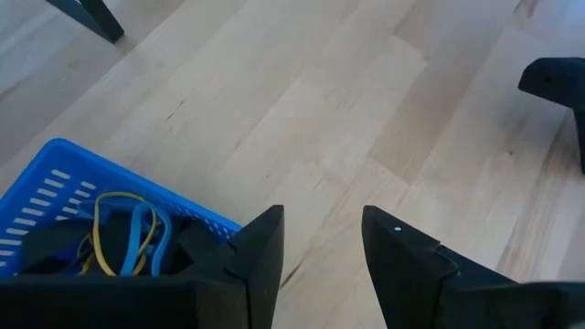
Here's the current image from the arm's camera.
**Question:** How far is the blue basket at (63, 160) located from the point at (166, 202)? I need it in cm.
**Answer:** About 7.5 centimeters.

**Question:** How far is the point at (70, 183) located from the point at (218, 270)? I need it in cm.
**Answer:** About 20.7 centimeters.

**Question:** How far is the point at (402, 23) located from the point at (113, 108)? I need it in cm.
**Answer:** About 29.5 centimeters.

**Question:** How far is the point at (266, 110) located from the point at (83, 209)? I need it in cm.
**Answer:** About 16.5 centimeters.

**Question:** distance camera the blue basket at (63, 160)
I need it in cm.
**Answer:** Its depth is about 19.5 centimeters.

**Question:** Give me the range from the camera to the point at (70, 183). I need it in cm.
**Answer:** I'd say 20.8 centimeters.

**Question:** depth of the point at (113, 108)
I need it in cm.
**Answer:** The camera is 25.8 centimeters from the point at (113, 108).

